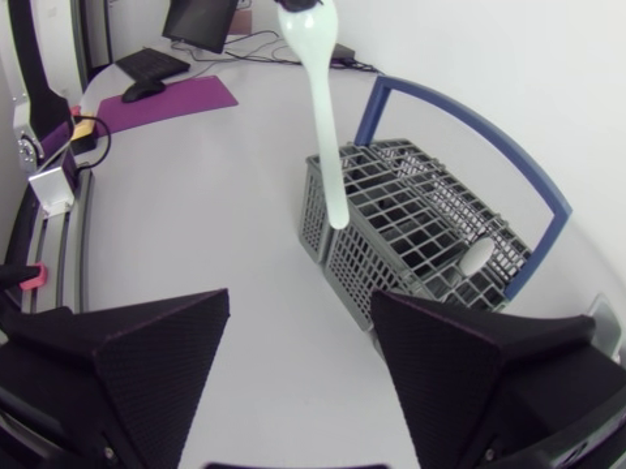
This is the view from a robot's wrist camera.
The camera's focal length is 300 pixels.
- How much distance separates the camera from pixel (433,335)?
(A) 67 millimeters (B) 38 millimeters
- A
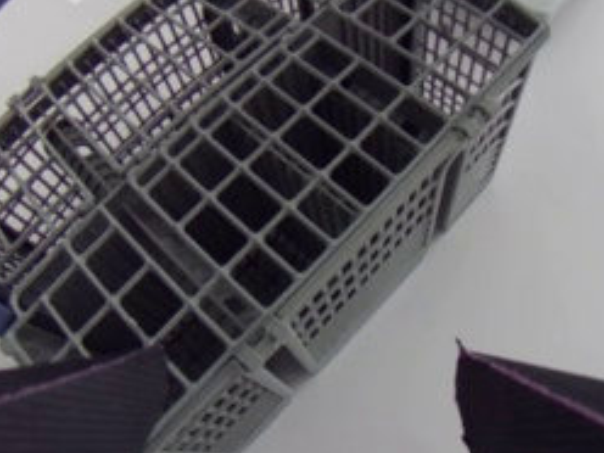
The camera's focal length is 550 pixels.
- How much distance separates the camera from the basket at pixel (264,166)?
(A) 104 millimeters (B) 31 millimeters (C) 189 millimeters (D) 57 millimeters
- C
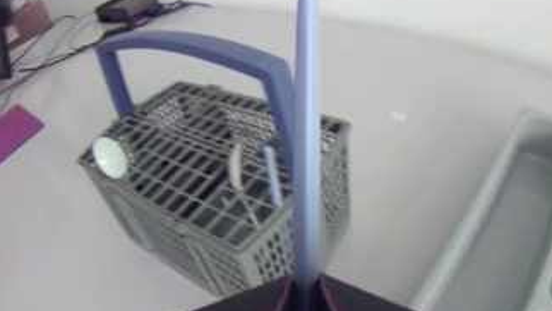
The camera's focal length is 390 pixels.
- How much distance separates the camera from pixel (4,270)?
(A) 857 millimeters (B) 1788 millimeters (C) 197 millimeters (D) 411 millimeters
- D
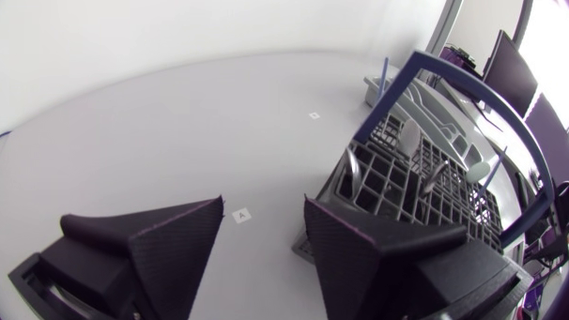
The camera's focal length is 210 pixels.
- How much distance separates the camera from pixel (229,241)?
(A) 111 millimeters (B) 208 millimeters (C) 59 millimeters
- B
